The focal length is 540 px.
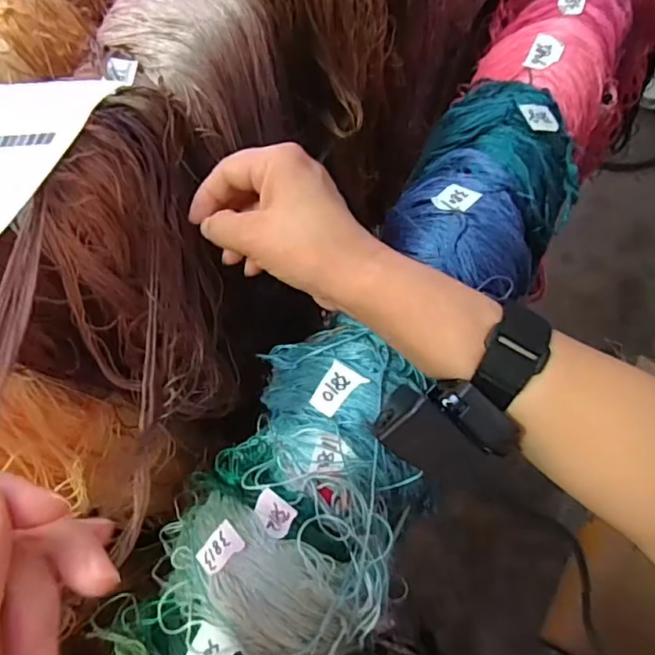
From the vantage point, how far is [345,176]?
54.4cm

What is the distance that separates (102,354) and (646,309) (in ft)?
4.32

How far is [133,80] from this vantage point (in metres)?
0.30

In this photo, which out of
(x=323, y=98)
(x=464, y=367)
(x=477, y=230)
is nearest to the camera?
(x=464, y=367)

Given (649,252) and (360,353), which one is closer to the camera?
(360,353)

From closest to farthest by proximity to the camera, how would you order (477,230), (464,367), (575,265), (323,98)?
(464,367), (477,230), (323,98), (575,265)

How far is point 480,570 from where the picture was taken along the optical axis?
1109 millimetres

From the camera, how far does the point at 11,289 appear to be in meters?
0.19

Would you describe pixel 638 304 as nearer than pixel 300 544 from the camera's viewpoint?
No

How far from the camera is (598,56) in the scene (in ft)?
1.19

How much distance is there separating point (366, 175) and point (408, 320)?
0.34 meters

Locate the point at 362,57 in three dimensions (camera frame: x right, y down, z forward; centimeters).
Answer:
(2.7, -21.4, 43.6)

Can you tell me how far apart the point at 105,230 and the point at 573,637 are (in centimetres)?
108.2

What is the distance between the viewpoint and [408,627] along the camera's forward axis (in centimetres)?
116.8

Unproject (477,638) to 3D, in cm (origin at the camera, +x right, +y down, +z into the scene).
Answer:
(30.3, 63.4, 110.1)

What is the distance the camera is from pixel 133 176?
0.29 m

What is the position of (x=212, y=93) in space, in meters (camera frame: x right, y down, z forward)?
(-0.066, -0.133, 0.310)

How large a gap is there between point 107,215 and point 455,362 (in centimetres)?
19.8

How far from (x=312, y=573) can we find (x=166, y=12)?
311 mm

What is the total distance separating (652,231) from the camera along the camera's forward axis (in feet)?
4.22

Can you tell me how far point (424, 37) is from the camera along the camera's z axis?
528 millimetres

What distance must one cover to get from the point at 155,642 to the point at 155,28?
32.8 centimetres
